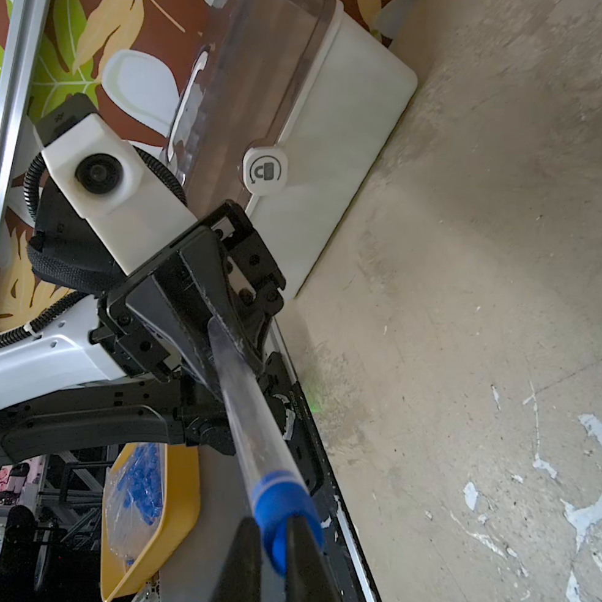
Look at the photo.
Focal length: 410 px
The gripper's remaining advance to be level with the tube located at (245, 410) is 5 cm.
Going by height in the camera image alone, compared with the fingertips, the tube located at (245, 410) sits higher.
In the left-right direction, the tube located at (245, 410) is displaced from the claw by 1 cm to the left.
